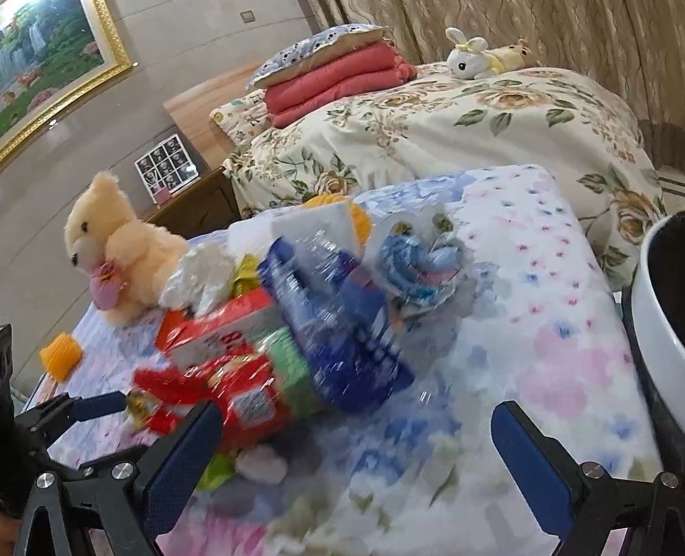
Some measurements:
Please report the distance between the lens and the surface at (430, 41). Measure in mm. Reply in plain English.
Close to 1405 millimetres.
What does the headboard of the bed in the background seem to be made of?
Wood
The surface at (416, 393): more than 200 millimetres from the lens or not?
no
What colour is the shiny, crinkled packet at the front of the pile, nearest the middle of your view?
The shiny packet is dark blue.
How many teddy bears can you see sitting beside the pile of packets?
One teddy bear
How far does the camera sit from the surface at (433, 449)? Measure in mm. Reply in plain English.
It's about 134 millimetres away.
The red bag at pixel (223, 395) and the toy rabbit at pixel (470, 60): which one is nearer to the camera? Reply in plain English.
Closer: the red bag
